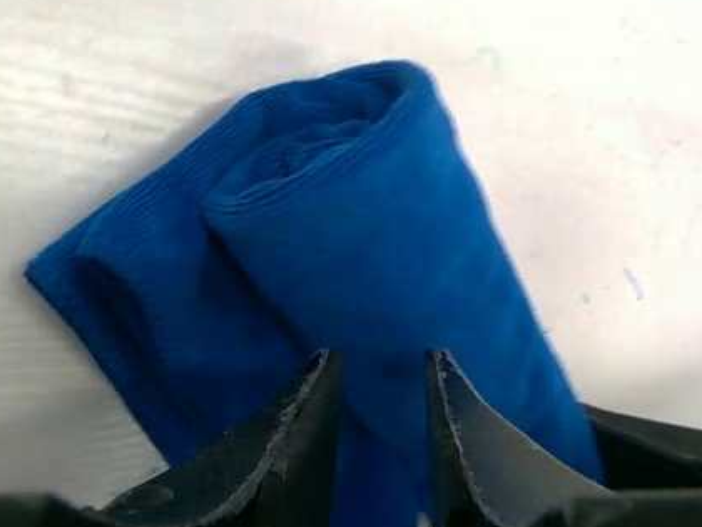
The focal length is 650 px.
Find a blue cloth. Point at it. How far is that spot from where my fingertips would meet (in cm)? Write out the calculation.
Where the fingertips would meet: pixel (384, 357), depth: about 14.8 cm
Blue cloth: pixel (321, 220), depth: about 14.2 cm
Ahead = object depth - fingertip depth = 14.2 - 14.8 = -0.6 cm
Right of the fingertips: about -1.3 cm
Down from the fingertips: about -3.1 cm
Straight-line distance = sqrt(ahead^2 + right^2 + down^2) = sqrt((-0.6)^2 + (-1.3)^2 + (-3.1)^2) = 3.4 cm
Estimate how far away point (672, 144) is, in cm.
36.6
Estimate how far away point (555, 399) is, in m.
0.183
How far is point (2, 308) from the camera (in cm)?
15.1
